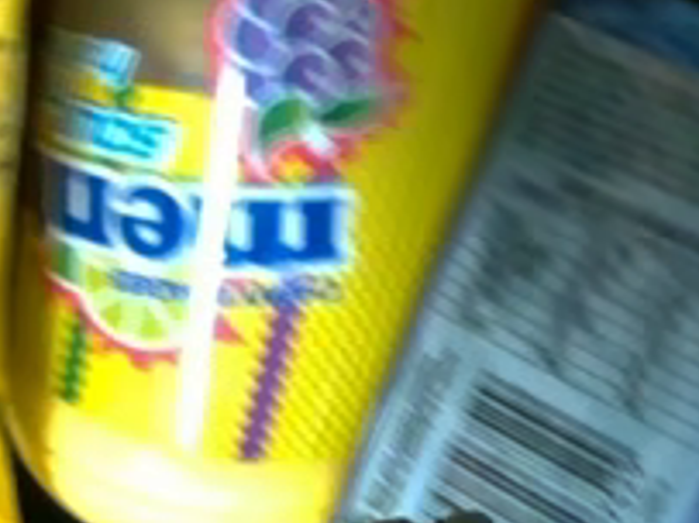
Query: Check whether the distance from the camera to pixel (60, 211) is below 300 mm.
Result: Yes
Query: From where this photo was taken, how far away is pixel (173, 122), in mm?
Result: 119 mm
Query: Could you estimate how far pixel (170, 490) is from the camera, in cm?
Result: 13.5 cm
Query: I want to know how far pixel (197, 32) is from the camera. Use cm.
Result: 11.5 cm
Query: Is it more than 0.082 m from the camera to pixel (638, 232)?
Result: Yes
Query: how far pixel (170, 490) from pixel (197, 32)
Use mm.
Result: 55 mm
